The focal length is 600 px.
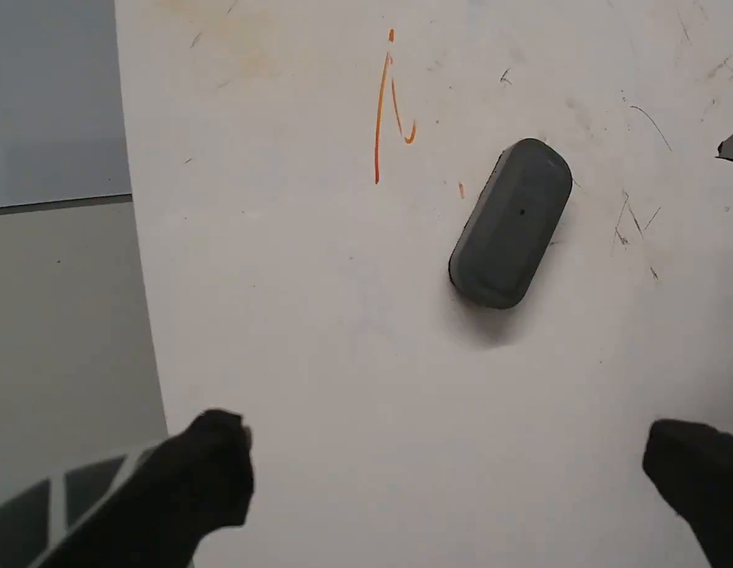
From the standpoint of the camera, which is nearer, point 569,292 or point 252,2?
point 252,2

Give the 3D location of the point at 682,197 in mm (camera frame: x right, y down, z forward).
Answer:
(276, -76, 492)

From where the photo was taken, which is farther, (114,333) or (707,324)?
(114,333)

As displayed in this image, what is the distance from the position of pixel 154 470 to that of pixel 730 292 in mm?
558

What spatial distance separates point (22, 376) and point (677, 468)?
63.2 cm

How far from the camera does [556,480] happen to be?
44.5 cm

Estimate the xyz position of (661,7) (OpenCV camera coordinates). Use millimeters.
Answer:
(260, -249, 489)

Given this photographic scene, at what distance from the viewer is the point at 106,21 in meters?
0.61

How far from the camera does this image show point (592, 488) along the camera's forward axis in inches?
17.96

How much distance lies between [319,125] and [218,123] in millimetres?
63

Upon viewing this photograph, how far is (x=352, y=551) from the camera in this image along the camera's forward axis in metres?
0.39

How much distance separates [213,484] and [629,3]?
0.53 meters

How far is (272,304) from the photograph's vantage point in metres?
0.38

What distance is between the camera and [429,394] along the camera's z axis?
1.353 ft

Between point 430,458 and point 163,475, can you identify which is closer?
point 163,475

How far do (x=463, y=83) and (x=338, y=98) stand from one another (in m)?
0.10

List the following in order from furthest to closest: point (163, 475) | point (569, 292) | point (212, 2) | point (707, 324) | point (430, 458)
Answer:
point (707, 324) → point (569, 292) → point (430, 458) → point (212, 2) → point (163, 475)

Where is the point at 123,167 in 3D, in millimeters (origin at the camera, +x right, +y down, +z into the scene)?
(-247, -117, 616)

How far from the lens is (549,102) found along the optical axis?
0.45 meters

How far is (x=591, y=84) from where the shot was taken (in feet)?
1.52

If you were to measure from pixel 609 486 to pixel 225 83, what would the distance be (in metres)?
0.41

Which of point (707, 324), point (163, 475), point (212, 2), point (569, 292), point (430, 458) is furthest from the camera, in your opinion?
point (707, 324)

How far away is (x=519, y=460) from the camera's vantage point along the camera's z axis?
434 millimetres
